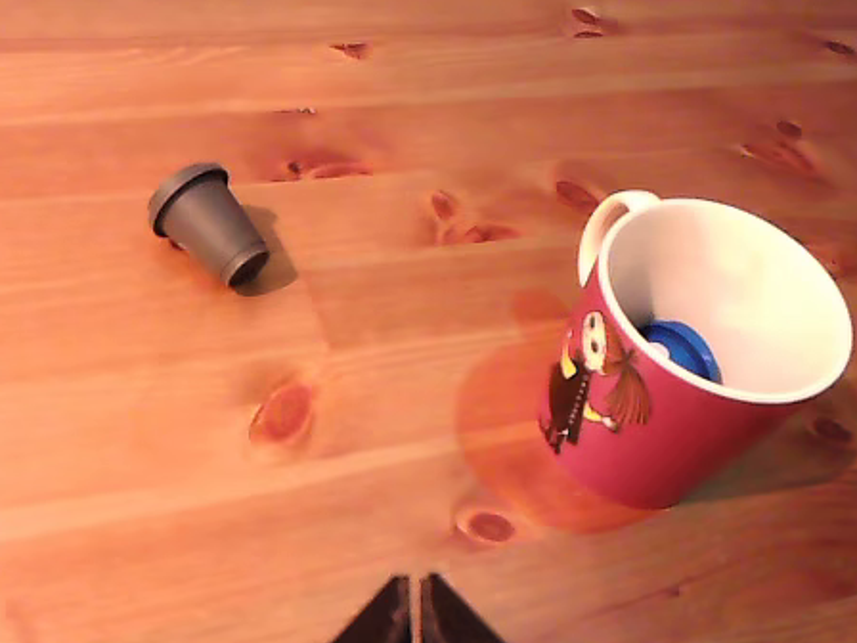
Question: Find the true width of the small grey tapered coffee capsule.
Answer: 2.8 centimeters

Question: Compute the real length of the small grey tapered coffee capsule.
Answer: 4.5 centimeters

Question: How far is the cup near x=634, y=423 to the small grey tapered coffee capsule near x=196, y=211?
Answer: 17.4 centimeters

